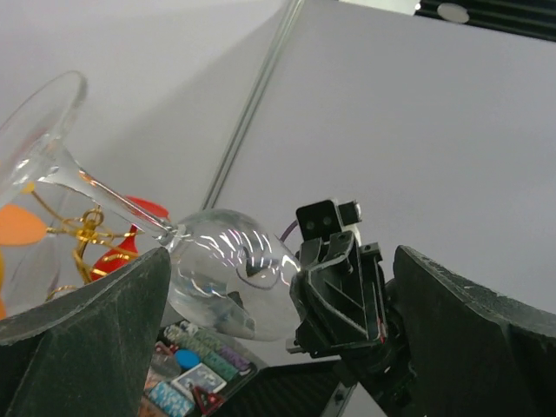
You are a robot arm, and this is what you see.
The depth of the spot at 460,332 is 3.6 in.
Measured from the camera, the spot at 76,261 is 17.0 in away.
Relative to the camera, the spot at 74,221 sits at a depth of 17.7 in.
